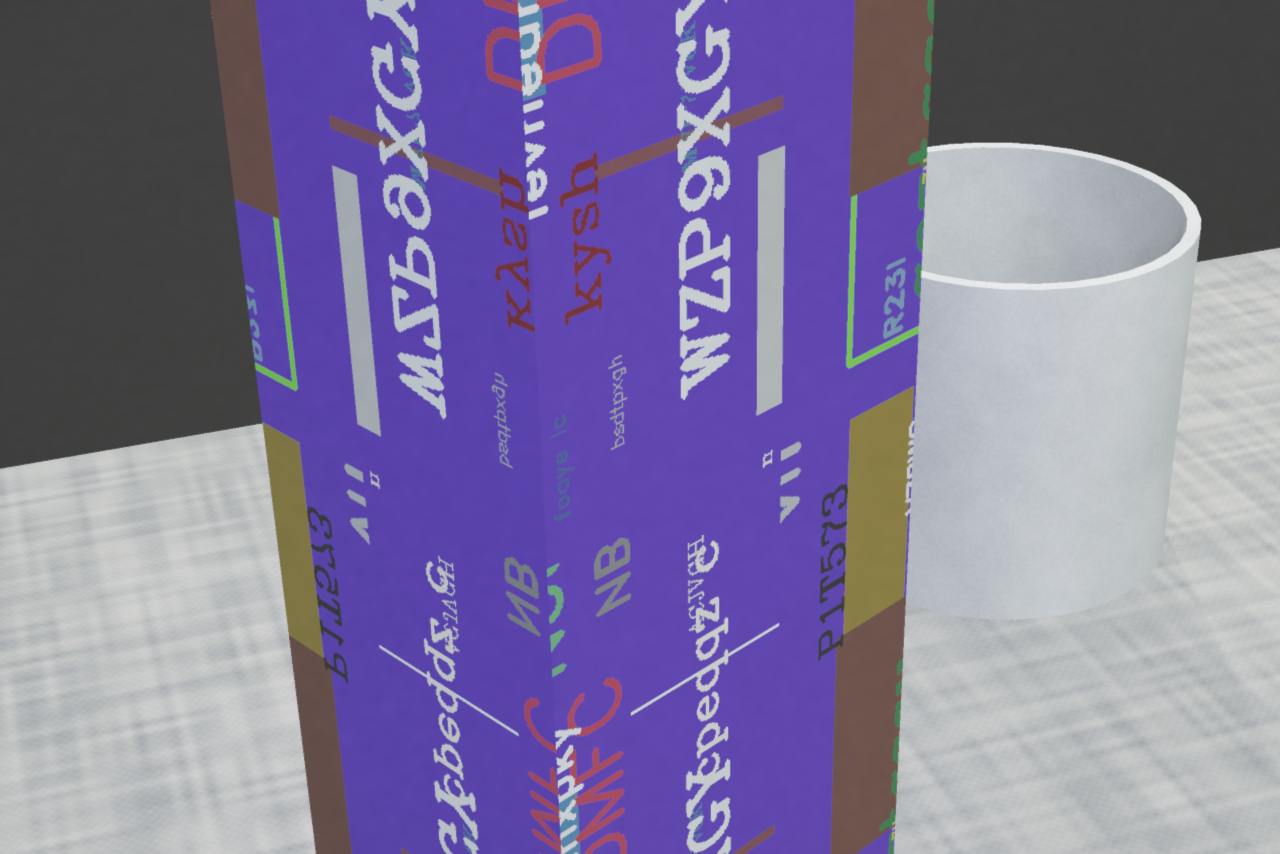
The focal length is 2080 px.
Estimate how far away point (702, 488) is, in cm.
29.2
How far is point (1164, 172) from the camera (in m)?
2.678
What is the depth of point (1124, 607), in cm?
48.8
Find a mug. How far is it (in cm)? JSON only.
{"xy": [1045, 378], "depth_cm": 45.4}
